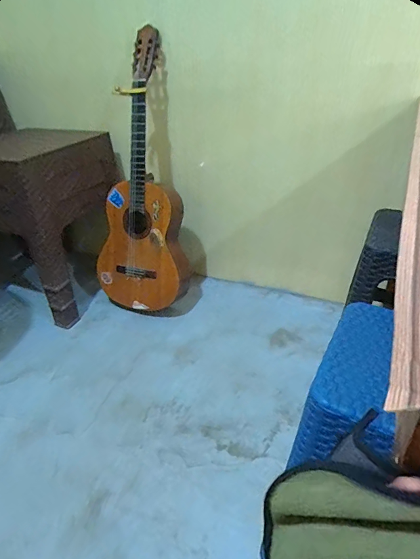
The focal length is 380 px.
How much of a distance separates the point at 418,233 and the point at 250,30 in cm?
143.8

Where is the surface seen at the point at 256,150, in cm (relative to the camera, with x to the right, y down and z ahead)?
(19.3, -53.7, 158.4)

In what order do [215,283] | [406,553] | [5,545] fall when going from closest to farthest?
[406,553] → [5,545] → [215,283]

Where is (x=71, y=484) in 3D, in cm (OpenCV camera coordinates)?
(-33.1, 49.0, 91.0)

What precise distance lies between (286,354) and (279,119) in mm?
941

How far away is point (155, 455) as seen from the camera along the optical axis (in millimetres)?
973

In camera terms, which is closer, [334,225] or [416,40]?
[416,40]

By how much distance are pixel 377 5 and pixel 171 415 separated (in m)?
1.362

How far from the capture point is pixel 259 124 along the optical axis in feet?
5.136

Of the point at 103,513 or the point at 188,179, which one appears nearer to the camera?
the point at 103,513

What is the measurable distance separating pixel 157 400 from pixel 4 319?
0.936 m

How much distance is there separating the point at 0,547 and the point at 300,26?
70.07 inches

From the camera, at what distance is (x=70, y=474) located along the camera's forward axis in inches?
36.56

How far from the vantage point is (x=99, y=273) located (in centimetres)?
149.7

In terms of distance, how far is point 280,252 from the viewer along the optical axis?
1.637 metres

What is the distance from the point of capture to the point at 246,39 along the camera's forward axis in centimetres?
146.7

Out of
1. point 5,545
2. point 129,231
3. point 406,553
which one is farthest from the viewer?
point 129,231

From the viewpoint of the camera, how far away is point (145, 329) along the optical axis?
4.514 ft

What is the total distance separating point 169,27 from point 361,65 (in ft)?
2.184

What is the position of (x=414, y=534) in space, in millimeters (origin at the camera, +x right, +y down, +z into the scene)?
(116, 144, 215)

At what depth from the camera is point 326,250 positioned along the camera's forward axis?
61.86 inches

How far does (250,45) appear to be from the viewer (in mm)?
1473

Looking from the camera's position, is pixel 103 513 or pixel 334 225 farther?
pixel 334 225
